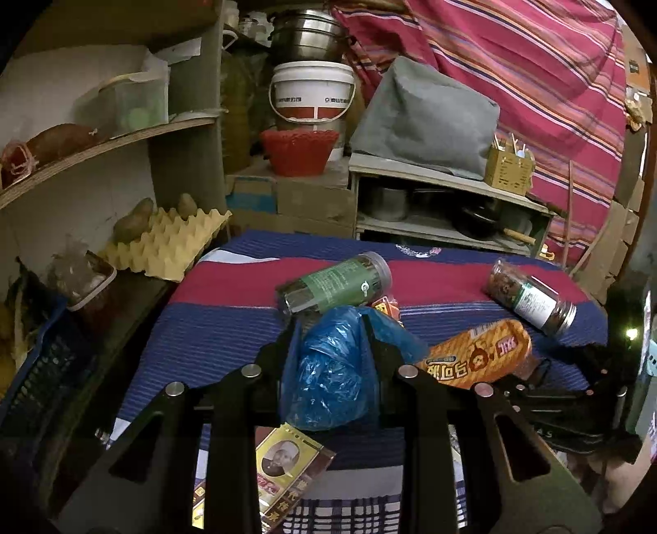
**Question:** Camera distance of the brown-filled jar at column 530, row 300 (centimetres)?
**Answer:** Estimated at 25.2cm.

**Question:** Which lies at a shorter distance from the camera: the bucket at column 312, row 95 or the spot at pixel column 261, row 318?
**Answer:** The spot at pixel column 261, row 318 is nearer.

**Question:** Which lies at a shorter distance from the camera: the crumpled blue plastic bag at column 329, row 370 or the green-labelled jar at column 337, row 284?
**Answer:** The crumpled blue plastic bag is in front.

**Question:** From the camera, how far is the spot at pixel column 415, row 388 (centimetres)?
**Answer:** Depth: 6.6cm.

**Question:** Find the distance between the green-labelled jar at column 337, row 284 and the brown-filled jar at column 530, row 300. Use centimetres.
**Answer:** My estimate is 25.6cm.

